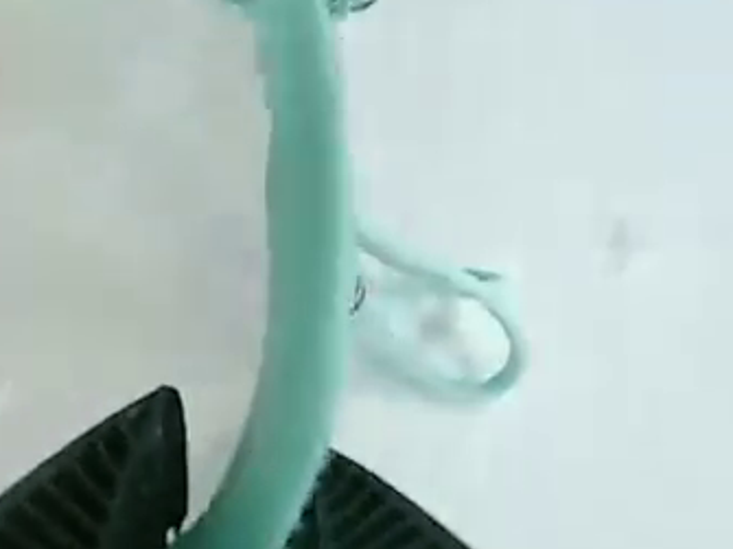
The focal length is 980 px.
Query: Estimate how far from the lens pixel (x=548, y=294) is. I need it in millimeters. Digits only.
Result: 324
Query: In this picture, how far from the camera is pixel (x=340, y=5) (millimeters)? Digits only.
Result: 335
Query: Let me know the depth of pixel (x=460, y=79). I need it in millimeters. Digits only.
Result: 349
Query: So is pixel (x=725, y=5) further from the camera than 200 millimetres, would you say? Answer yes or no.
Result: yes
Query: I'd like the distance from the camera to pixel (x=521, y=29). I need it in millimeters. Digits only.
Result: 376
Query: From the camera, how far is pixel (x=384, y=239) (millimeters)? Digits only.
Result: 298
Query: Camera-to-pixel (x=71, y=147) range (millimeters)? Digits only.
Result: 275
